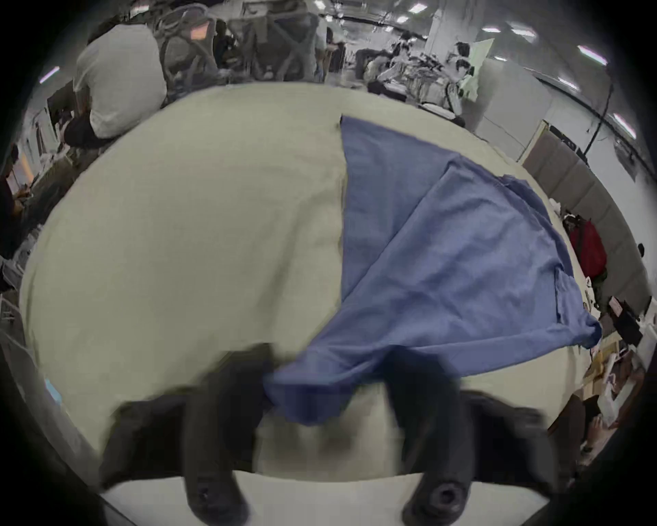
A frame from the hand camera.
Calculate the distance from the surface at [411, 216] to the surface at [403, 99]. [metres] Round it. About 3.84 metres.
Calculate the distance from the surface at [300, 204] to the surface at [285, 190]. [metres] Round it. About 0.03 metres.
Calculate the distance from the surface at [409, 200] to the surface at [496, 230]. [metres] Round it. About 0.16 metres.
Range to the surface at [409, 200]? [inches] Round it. About 8 inches.
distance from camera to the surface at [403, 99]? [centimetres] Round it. About 246 centimetres.
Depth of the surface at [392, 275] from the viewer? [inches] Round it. About 6 inches.
